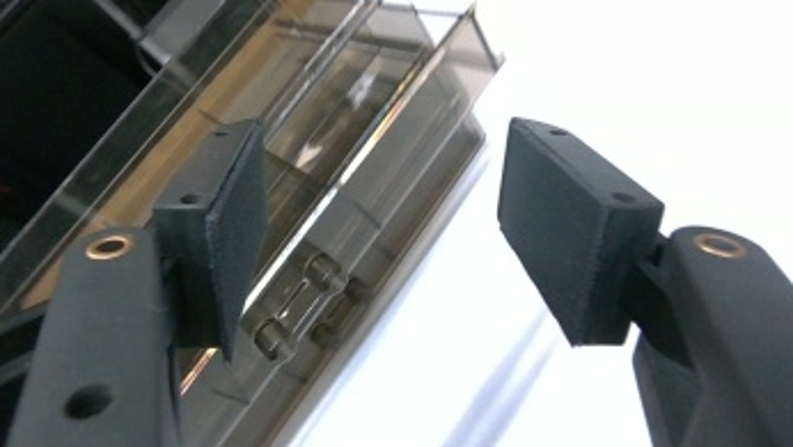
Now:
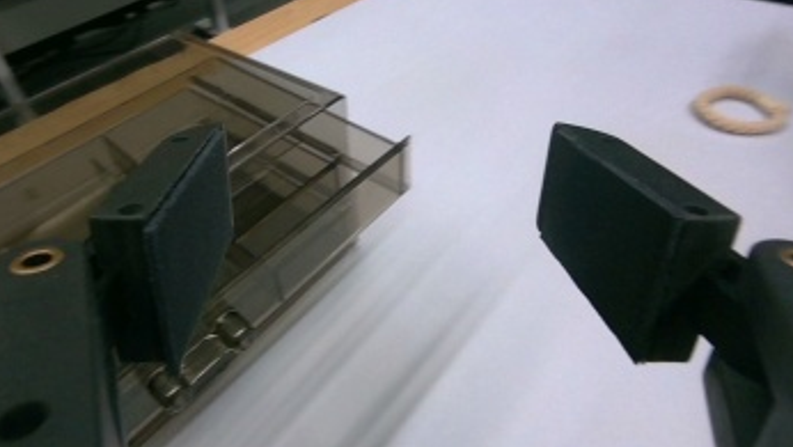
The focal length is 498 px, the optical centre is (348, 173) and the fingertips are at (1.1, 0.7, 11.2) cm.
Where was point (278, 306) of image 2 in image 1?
[378, 232]
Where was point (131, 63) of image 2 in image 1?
[212, 28]
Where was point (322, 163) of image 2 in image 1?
[408, 63]
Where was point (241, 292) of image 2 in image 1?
[323, 229]
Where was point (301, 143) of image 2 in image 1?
[382, 48]
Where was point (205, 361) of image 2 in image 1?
[305, 307]
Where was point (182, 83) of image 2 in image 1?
[267, 30]
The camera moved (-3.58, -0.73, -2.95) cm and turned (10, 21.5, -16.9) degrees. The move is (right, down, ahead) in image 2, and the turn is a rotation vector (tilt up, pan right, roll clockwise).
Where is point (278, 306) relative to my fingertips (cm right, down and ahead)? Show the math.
Same point in image 1: (378, 232)
Lens distortion: small
Without the rotation = (378, 232) rotated by (-10, -21.5, 16.9) degrees = (151, 306)
Shift in x = 151 − 278 = -127 px
Pixels from centre = 151 − 348 = -197 px
Depth = (focal length × move right − pixels from centre × move ahead) / shift = (498 × (-3.58) − (-197) × (-2.95)) / (-127) = (-1782.84 − 581.15) / (-127) = -2363.99 / (-127) = 18.6 cm
Right of the camera = (x − centre x) × depth / focal length = (278 − 348) × 18.6 / 498 = -2.6 cm
Down from the camera = (y − centre y) × depth / focal length = (306 − 173) × 18.6 / 498 = 5.0 cm
Offset = (right, down, depth) − fingertips = (-2.6, 5.0, 18.6) − (1.1, 0.7, 11.2) = (-3.7, 4.3, 7.4) cm
Between the fingers? no
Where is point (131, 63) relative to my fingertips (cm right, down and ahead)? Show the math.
Same point in image 1: (212, 28)
Lens distortion: small
Without the rotation = (212, 28) rotated by (-10, -21.5, 16.9) degrees = (38, 34)
Shift in x = 38 − 131 = -93 px
Pixels from centre = 38 − 348 = -310 px
Depth = (focal length × move right − pixels from centre × move ahead) / shift = (498 × (-3.58) − (-310) × (-2.95)) / (-93) = (-1782.84 − 914.5) / (-93) = -2697.34 / (-93) = 29.0 cm
Right of the camera = (x − centre x) × depth / focal length = (131 − 348) × 29.0 / 498 = -12.6 cm
Down from the camera = (y − centre y) × depth / focal length = (63 − 173) × 29.0 / 498 = -6.4 cm
Offset = (right, down, depth) − fingertips = (-12.6, -6.4, 29.0) − (1.1, 0.7, 11.2) = (-13.7, -7.1, 17.8) cm
Between the fingers? no
